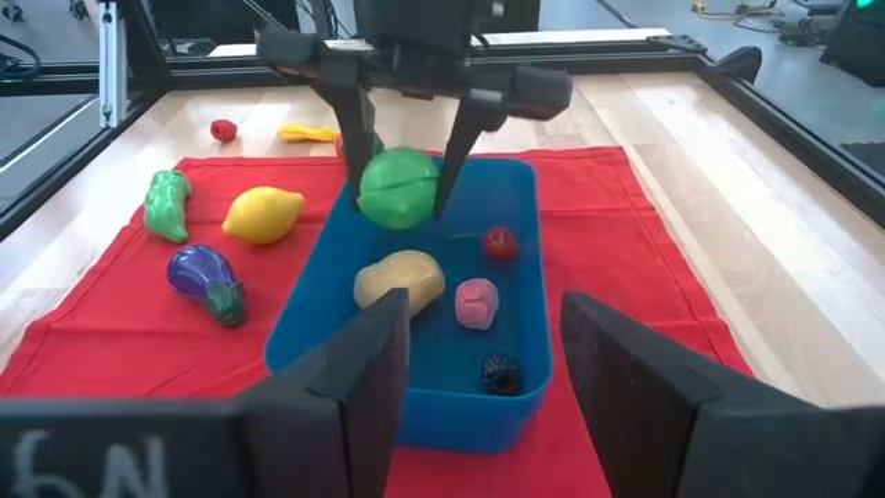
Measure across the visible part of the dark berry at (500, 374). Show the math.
Real size ≈ 2.1 cm
Opposite edges: (481, 374), (520, 374)
Size in the image = 520 − 481 = 39 px
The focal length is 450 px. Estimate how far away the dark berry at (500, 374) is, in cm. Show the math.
Depth = focal length × real size / size in the image = 450 × 2.1 / 39 = 24.2 cm
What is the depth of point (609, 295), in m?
0.304
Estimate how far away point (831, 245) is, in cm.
33.1
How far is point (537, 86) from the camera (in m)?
0.260
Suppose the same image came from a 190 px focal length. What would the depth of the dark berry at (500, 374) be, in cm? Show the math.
Depth = focal length × real size / size in the image = 190 × 2.1 / 39 = 10.2 cm
